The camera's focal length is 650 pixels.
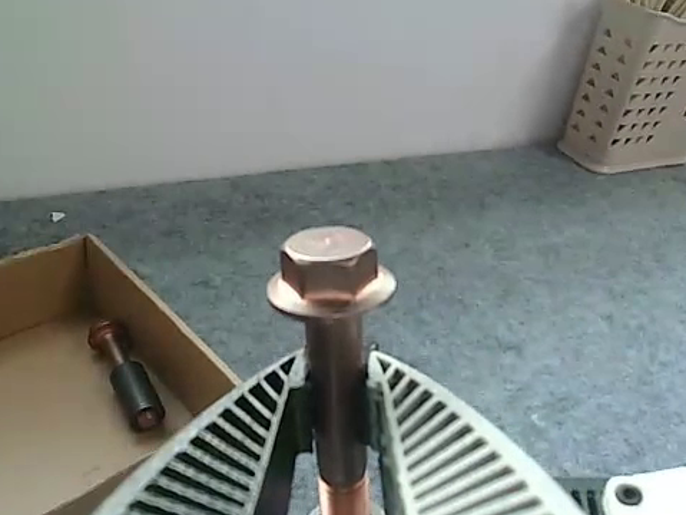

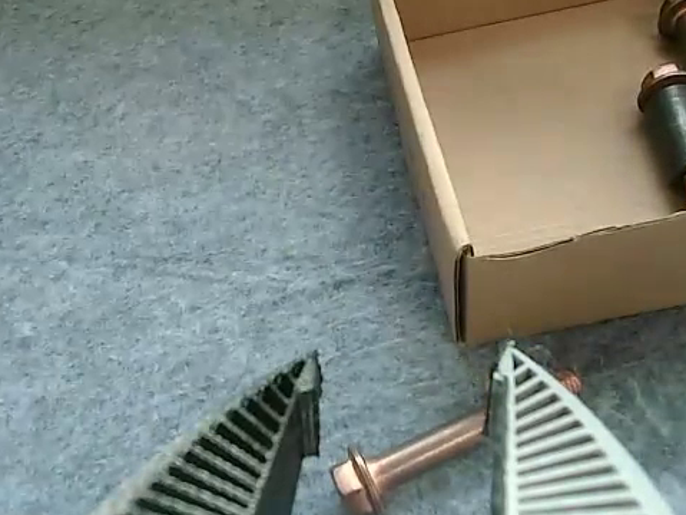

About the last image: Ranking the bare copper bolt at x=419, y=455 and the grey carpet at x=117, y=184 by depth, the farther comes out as the grey carpet.
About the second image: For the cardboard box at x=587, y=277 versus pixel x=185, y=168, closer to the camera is the cardboard box at x=587, y=277.
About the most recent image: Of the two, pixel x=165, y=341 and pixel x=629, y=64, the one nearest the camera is pixel x=165, y=341.
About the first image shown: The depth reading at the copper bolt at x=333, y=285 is 0.11 metres.
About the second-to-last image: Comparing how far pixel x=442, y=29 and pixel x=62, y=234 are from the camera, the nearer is pixel x=62, y=234.
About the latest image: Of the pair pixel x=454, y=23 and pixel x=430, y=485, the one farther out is pixel x=454, y=23.
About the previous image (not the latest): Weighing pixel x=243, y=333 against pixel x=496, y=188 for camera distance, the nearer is pixel x=243, y=333.
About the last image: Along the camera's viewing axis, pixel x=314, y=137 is 0.27 metres out.
